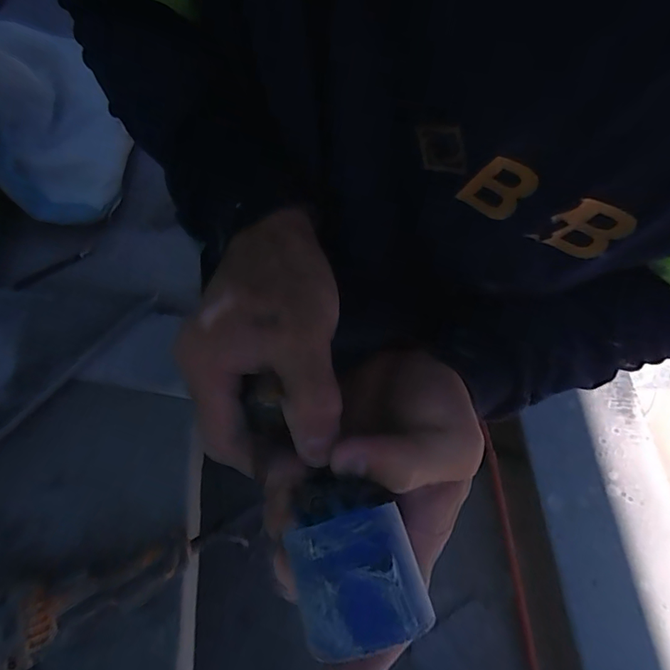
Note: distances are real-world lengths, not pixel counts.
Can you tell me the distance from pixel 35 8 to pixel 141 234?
0.594 m

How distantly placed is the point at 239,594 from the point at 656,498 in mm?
904

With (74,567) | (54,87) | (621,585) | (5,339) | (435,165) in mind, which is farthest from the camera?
(621,585)

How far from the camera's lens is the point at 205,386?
185 mm

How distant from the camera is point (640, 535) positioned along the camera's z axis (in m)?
1.026

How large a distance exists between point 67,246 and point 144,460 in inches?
11.89

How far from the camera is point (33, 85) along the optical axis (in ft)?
1.665

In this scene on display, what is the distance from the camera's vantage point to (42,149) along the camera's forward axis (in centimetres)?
51.5

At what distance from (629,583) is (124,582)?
3.240 ft

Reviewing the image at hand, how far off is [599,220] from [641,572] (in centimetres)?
106.5

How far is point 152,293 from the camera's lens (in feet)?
1.757

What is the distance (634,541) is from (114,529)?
1.017 m

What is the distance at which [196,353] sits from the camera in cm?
18.4

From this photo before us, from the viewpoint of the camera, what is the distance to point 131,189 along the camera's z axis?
58.0cm

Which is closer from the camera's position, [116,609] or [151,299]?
[116,609]

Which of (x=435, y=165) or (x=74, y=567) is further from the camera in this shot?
(x=74, y=567)

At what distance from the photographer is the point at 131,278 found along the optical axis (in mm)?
536

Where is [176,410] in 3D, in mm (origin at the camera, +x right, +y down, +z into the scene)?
(-187, 84, 505)

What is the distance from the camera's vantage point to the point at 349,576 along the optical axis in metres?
0.168

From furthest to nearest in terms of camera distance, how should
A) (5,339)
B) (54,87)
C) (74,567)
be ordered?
(54,87) > (5,339) > (74,567)

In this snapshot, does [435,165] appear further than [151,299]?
No

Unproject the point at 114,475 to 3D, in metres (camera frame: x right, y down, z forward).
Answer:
(-0.245, 0.151, 0.472)

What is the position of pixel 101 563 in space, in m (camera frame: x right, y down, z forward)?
(-0.230, 0.219, 0.425)
